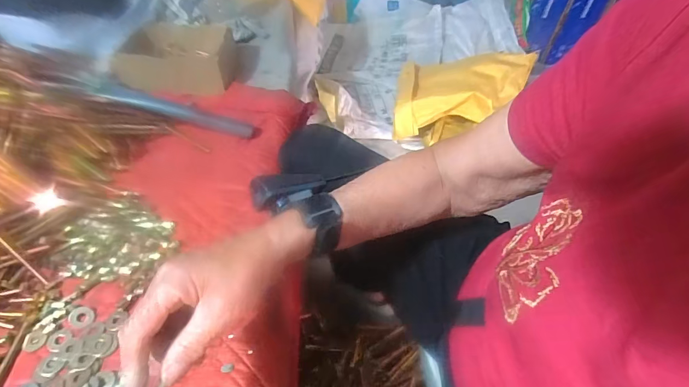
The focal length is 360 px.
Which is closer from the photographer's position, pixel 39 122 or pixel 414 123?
pixel 39 122

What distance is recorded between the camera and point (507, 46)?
1.61 m

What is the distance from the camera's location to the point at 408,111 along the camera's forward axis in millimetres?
1185

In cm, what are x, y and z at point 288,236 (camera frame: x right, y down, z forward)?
(-4.5, 3.5, 29.3)

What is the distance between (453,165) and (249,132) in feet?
1.17

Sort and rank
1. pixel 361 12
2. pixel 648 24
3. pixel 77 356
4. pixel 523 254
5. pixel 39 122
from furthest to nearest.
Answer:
1. pixel 361 12
2. pixel 39 122
3. pixel 77 356
4. pixel 523 254
5. pixel 648 24

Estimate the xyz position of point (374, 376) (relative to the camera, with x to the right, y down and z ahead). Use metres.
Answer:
(0.051, 0.316, 0.629)

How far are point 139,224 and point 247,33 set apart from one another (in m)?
0.54

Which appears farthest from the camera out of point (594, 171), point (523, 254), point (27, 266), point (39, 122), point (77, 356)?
point (39, 122)

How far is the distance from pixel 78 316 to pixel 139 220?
12.6cm

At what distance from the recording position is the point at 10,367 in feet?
1.14

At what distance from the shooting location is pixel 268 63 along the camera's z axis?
769 mm

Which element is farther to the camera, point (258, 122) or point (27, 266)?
point (258, 122)

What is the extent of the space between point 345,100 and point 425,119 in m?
0.28

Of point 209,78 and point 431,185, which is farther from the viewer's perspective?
point 209,78

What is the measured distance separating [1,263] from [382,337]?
61.9 centimetres

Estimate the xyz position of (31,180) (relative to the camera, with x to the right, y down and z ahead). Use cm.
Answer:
(-40.3, -1.7, 47.0)

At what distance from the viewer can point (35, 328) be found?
370 millimetres

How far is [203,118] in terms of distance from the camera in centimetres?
56.8

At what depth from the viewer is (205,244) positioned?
1.472ft

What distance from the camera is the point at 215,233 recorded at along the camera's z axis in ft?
1.51

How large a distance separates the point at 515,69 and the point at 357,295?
0.86m

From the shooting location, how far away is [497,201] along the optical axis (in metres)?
0.36
